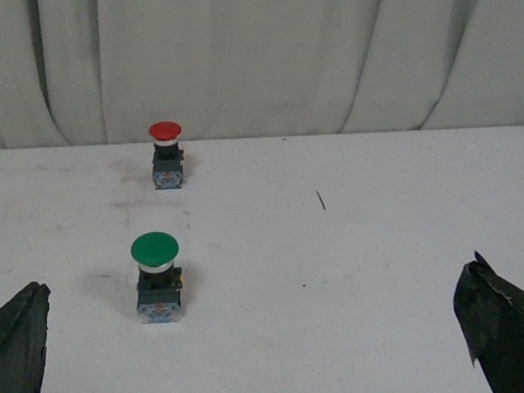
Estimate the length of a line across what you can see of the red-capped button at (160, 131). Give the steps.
Actual size ≈ 3.7 cm
Edges: (149, 131), (180, 131)
Apparent size = 180 - 149 = 31 px
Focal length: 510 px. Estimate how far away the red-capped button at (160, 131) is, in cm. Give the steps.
Depth = focal length × actual size / apparent size = 510 × 3.7 / 31 = 60.9 cm
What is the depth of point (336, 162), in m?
0.65
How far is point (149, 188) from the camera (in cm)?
61.4
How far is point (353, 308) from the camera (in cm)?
43.8
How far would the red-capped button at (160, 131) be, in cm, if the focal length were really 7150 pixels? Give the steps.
Depth = focal length × actual size / apparent size = 7150 × 3.7 / 31 = 853.4 cm
